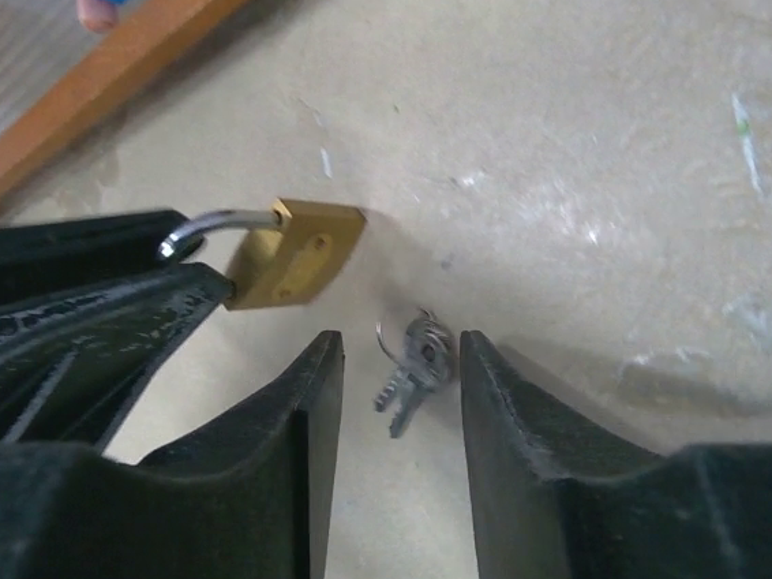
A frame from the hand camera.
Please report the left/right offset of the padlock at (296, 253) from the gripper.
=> 0.029 m to the left
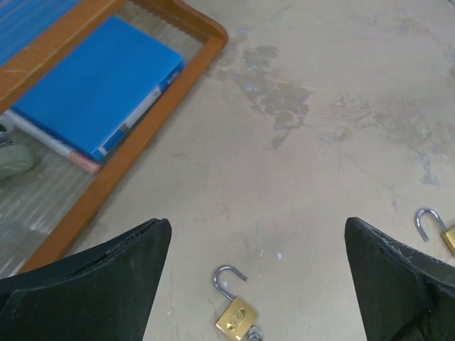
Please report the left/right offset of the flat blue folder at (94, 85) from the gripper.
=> 0.191 m to the left
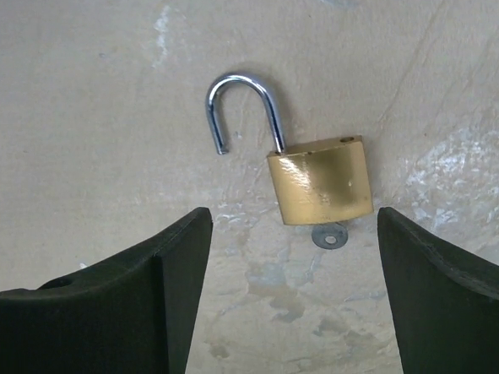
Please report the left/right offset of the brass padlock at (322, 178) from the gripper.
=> 0.013 m to the right
